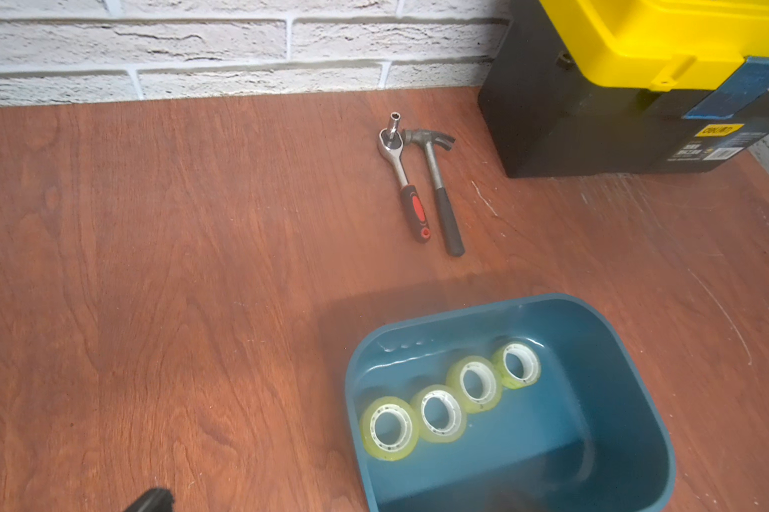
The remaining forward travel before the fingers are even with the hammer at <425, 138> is 39.8 centimeters.
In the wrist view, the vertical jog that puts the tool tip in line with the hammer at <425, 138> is 7.1 centimeters up.
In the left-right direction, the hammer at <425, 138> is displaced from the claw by 11.4 centimeters to the right.
